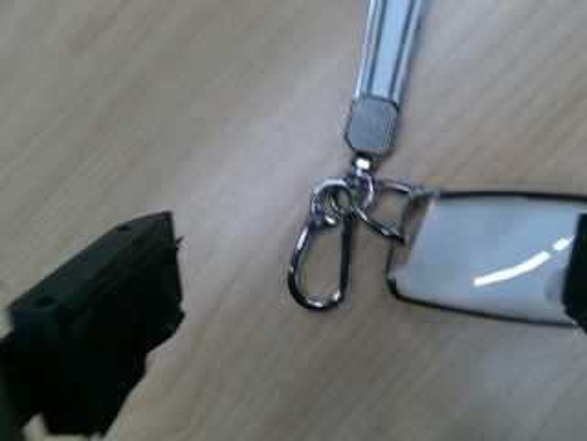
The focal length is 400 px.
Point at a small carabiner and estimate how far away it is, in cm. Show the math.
Pixel: (320, 221)
Edges: (316, 309), (327, 181)
Size in pixels = sqrt((327 - 316)^2 + (309 - 181)^2) = 128 px
Real size ≈ 4.5 cm
Distance = focal length * real size / size in pixels = 400 * 4.5 / 128 = 14.1 cm
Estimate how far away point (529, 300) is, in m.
0.118
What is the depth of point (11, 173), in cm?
15.8
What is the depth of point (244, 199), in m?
0.144
